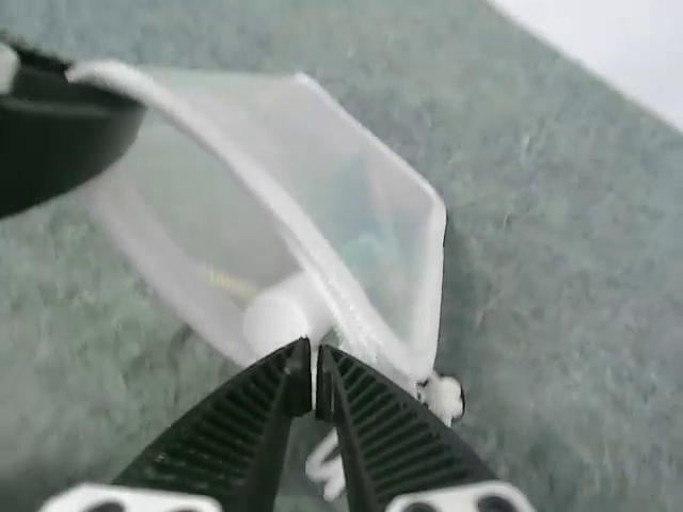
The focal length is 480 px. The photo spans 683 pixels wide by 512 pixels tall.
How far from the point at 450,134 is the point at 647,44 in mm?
160

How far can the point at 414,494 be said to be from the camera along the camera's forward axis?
0.257 feet

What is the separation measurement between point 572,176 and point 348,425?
10.95 inches

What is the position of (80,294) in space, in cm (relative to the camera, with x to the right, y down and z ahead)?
(-14.5, 2.1, 25.9)

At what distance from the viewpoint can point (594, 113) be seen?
0.342 metres

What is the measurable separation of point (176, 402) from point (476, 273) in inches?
6.99

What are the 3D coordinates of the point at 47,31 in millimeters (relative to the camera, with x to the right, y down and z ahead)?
(-216, -161, 342)

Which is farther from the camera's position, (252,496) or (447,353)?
(447,353)

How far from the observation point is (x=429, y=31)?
14.14 inches

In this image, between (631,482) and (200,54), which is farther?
(200,54)

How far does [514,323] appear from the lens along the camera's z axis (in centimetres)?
27.2

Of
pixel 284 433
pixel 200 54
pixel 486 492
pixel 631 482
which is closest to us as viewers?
pixel 486 492

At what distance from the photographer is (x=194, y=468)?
8.1 cm

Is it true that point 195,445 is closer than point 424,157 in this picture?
Yes

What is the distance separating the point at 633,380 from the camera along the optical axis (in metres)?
0.264

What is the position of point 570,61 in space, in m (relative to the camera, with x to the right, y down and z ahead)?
(0.164, -0.146, 0.361)

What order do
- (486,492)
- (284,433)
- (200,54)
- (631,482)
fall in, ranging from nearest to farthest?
(486,492) → (284,433) → (631,482) → (200,54)

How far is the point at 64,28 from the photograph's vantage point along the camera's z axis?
34.2 centimetres

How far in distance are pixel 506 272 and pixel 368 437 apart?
213 millimetres

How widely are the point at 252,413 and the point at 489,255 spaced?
0.715 ft

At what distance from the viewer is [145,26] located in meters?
0.343

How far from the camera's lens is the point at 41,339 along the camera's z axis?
0.814 feet

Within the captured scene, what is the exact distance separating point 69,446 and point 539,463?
0.230 meters
